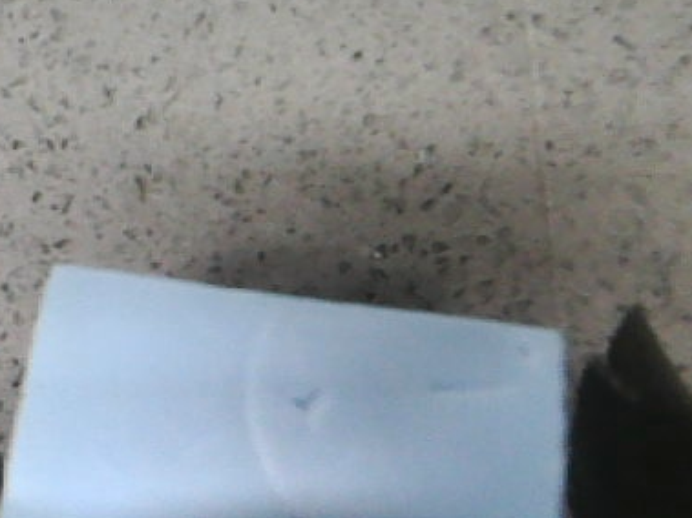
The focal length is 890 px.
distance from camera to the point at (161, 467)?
about 9.3 cm

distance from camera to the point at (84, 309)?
about 9.6 cm

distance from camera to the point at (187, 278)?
about 15.8 cm

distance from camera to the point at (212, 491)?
about 9.3 cm

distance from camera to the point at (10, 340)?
about 15.2 cm

